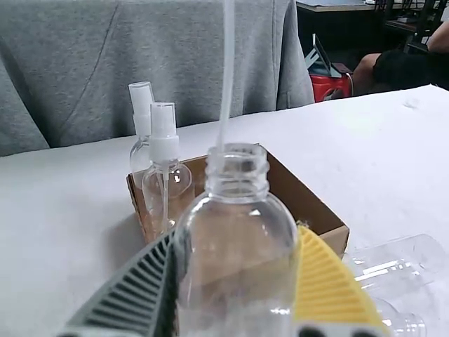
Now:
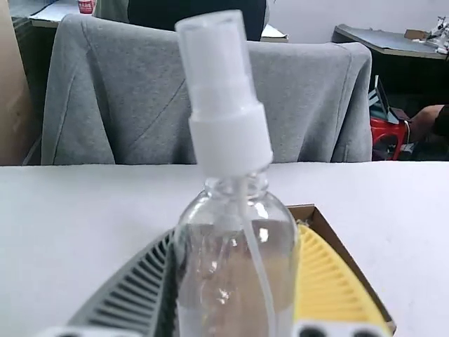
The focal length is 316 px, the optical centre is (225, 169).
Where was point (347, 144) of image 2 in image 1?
[288, 90]
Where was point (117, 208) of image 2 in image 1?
[54, 188]
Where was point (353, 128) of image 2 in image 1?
[290, 73]
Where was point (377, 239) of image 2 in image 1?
[326, 169]
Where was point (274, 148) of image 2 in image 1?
[216, 105]
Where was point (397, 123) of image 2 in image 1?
[340, 76]
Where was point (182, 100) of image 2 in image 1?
[108, 67]
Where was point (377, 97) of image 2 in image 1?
[317, 54]
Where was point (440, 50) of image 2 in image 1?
[369, 1]
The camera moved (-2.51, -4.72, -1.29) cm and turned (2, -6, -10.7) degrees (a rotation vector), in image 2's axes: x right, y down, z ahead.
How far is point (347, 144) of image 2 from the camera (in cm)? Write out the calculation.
Same point in image 1: (288, 90)
Lens distortion: small
With the camera's turn undone = (288, 90) rotated by (-2, 6, 10.7) degrees = (335, 116)
Parallax in y = 116 - 144 = -28 px
Pixels from centre = 116 - 169 = -53 px
Depth = (focal length * move down - pixels from centre * move ahead) / parallax = (316 * (-4.72) - (-53) * (-1.29)) / (-28) = (-1491.52 - 68.37) / (-28) = -1559.89 / (-28) = 55.7 cm
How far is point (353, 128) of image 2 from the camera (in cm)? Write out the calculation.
Same point in image 1: (290, 73)
Lens distortion: small
With the camera's turn undone = (290, 73) rotated by (-2, 6, 10.7) degrees = (341, 99)
Parallax in y = 99 - 128 = -29 px
Pixels from centre = 99 - 169 = -70 px
Depth = (focal length * move down - pixels from centre * move ahead) / parallax = (316 * (-4.72) - (-70) * (-1.29)) / (-29) = (-1491.52 - 90.3) / (-29) = -1581.82 / (-29) = 54.5 cm
